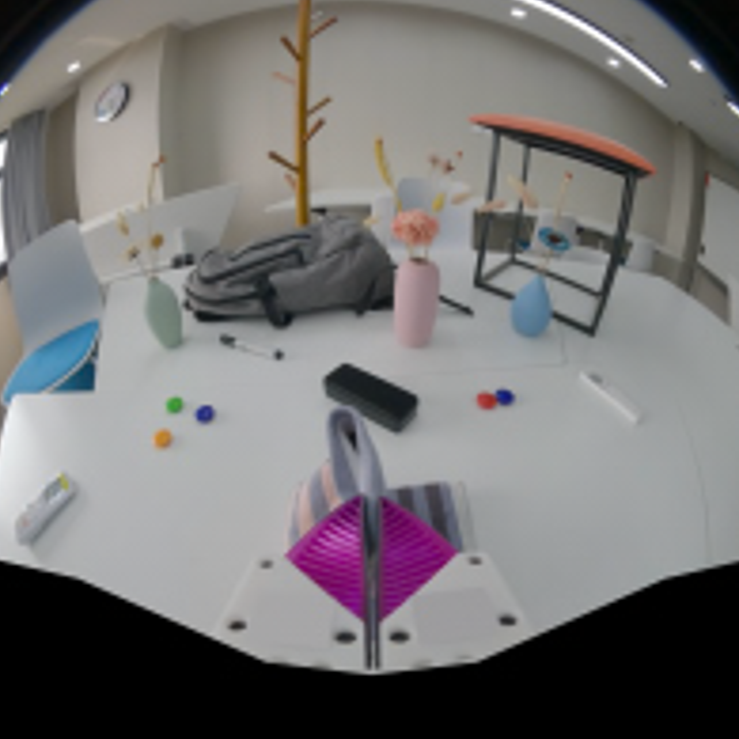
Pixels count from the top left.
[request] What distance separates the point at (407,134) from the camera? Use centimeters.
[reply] 212.1 cm
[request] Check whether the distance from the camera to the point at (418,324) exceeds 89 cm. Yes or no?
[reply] No
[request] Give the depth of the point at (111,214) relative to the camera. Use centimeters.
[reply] 139.1 cm
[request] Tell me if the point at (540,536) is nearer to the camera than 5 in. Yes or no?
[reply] No
